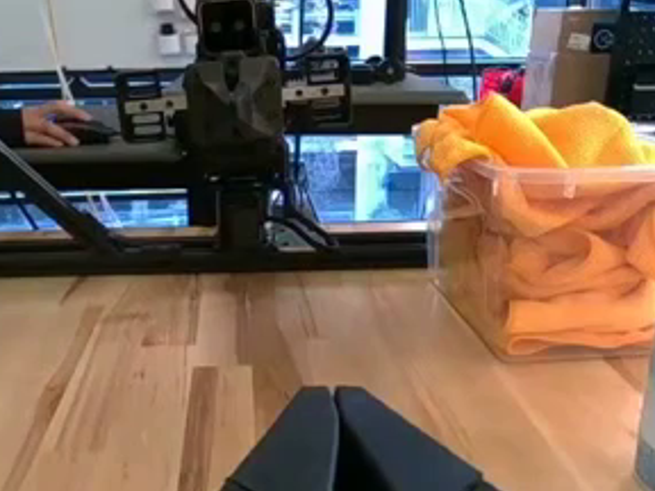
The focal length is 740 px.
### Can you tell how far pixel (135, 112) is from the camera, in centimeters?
The camera is 58.7 cm from pixel (135, 112).

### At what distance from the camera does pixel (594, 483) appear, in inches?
The camera is 16.4 in from pixel (594, 483).

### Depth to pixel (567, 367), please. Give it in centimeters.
Looks like 56.4 cm.

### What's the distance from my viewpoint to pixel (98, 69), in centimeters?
Roughly 351.7 cm from the viewpoint.

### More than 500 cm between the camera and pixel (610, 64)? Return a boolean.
False

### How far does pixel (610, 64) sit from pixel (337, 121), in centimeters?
~211.1 cm

